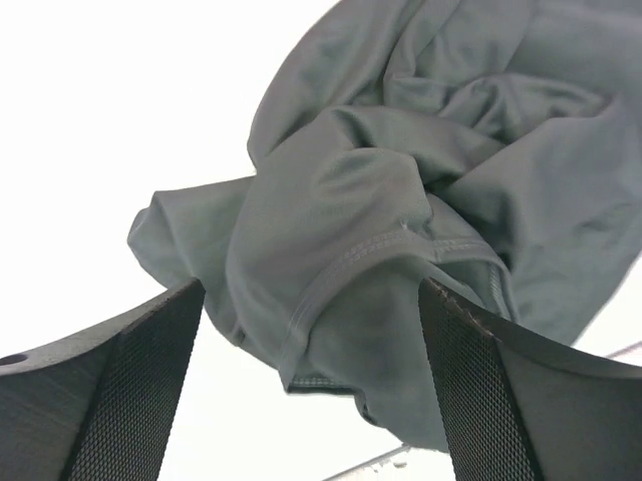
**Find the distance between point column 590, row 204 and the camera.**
~19.9 cm

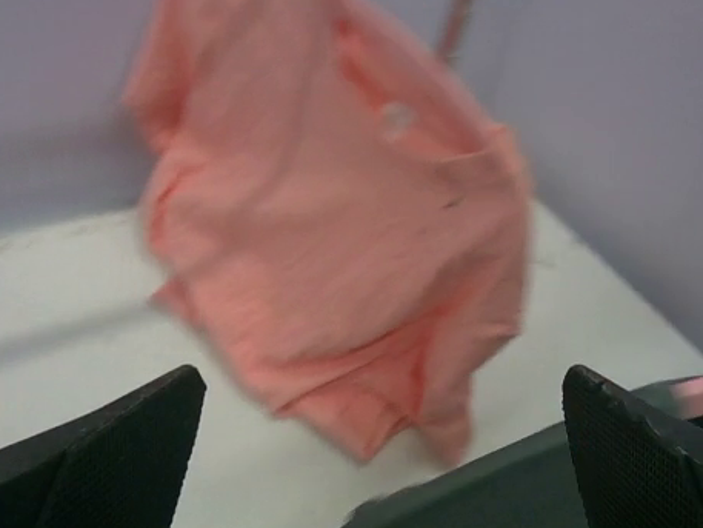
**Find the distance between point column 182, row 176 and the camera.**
~61.1 cm

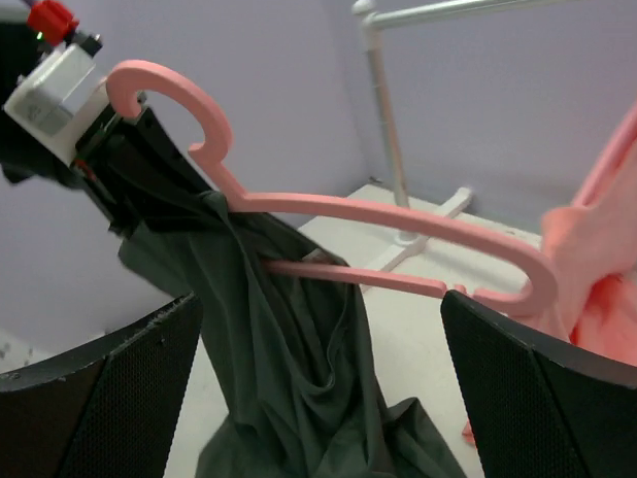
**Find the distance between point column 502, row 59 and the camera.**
~62.9 cm

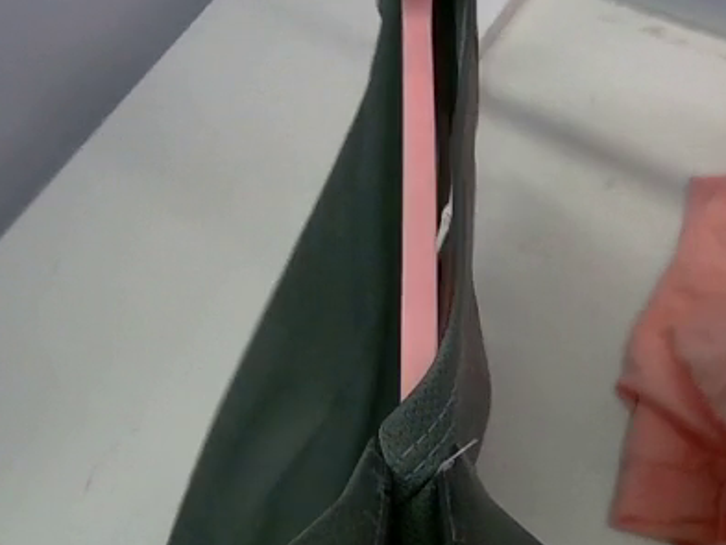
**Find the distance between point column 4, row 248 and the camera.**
~72.4 cm

